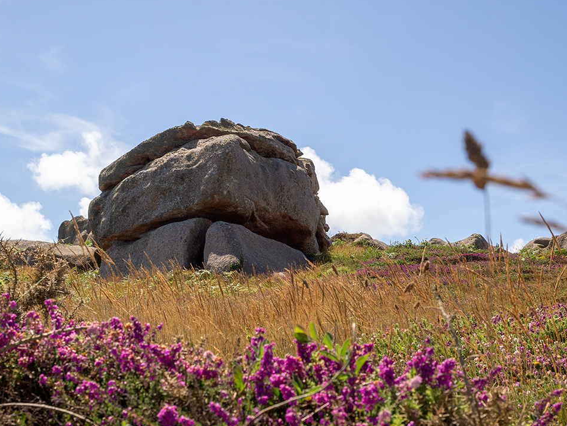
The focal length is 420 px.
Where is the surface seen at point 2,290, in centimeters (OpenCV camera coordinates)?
(-192, 53, 288)

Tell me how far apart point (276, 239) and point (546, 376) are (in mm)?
10021

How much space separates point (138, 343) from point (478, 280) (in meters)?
5.80

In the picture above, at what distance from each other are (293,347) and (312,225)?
9.64m

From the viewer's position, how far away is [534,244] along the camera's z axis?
1787 centimetres

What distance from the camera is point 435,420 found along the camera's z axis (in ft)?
4.69

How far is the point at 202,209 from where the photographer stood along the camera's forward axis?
35.0ft

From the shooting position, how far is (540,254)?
38.6 feet

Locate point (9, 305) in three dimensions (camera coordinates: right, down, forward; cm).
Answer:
(-146, 49, 225)

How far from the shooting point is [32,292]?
285 centimetres

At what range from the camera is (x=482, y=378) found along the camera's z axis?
1.80m

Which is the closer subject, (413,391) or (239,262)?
(413,391)

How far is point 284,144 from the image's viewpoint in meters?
14.1

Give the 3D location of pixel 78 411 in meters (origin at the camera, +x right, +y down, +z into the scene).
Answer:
(-0.81, 0.78, 1.66)

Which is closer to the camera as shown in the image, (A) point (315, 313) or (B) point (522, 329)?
(B) point (522, 329)

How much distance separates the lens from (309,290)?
3375mm

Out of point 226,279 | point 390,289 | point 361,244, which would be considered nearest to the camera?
point 390,289

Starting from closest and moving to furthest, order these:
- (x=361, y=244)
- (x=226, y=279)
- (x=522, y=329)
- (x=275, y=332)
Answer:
(x=522, y=329), (x=275, y=332), (x=226, y=279), (x=361, y=244)

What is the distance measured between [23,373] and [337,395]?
1.40 metres

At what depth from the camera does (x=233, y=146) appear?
1074cm

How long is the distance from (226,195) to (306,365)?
8.76m

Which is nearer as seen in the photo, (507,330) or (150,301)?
(507,330)

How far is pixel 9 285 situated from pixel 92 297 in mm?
2186
